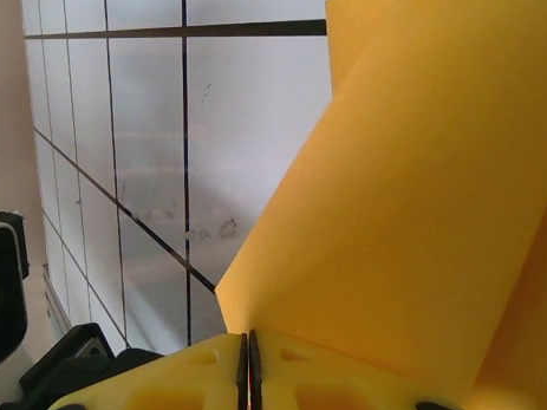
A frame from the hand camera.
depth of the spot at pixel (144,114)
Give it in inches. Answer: 8.8 inches
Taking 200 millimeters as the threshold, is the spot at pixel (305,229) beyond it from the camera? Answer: Nope
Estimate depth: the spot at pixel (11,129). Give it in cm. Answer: 53.5 centimeters
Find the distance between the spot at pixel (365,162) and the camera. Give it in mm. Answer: 81 millimeters
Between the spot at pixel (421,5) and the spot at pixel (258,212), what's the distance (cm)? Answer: 9.2 centimeters
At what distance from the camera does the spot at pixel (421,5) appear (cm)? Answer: 7.4 centimeters
